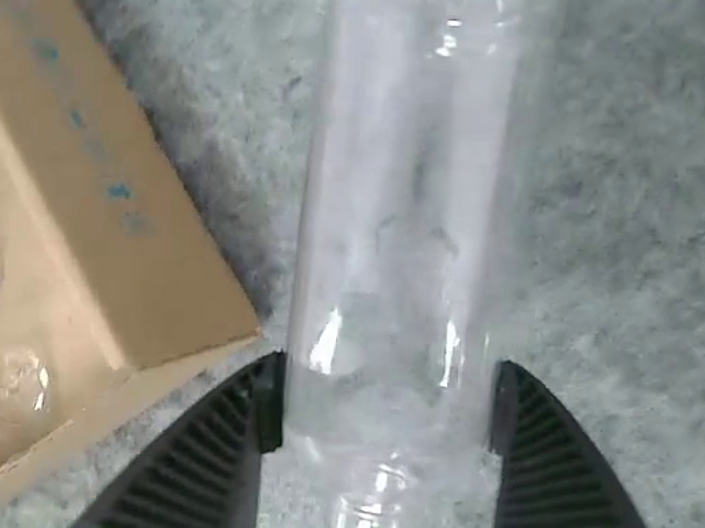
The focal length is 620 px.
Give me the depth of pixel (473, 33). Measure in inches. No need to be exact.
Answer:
roughly 5 inches
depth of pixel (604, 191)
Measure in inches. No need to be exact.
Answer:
roughly 6 inches
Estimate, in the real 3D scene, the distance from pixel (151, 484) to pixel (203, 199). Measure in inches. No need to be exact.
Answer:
roughly 5 inches
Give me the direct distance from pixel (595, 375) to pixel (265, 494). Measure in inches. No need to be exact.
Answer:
roughly 4 inches
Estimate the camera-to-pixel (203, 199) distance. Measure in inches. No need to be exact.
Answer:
roughly 8 inches
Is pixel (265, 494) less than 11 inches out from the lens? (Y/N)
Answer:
Y
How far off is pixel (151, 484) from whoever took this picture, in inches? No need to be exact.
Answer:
roughly 4 inches
